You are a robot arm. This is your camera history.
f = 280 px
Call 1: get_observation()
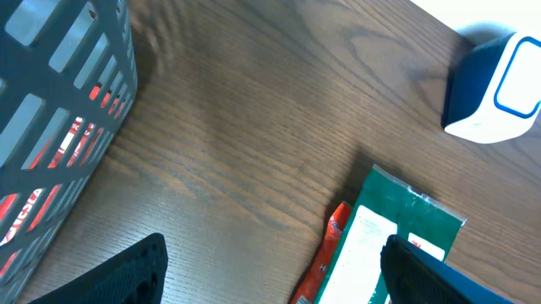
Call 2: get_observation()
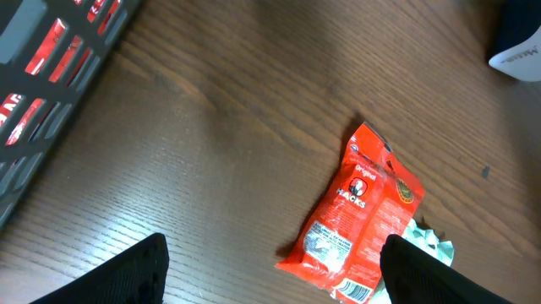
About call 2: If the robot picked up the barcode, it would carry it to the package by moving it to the left in the frame.
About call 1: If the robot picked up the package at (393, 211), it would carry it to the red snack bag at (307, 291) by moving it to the left in the frame.
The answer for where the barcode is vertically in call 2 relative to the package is down.
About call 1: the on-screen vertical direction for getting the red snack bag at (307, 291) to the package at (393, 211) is up
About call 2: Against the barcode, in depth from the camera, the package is closer.
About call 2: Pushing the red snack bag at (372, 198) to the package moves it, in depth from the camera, closer
